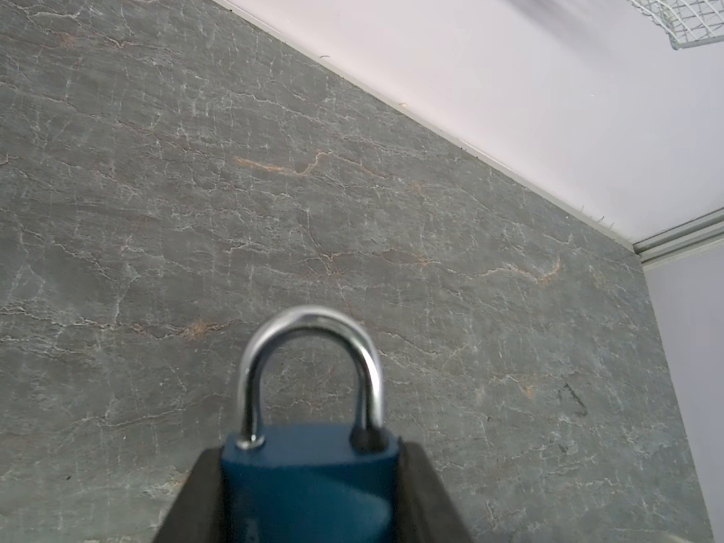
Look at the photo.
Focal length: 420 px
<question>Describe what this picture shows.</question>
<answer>A blue padlock with a shiny metal shackle is held between dark gripper fingers above a grey, stone-patterned surface bordered by pale walls.</answer>
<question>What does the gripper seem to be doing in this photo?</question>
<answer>Holding a padlock</answer>
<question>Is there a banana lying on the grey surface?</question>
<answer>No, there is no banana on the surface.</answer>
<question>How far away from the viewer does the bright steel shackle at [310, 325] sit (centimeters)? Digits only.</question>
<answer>8.8</answer>
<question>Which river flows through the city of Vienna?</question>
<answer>The Danube flows through Vienna.</answer>
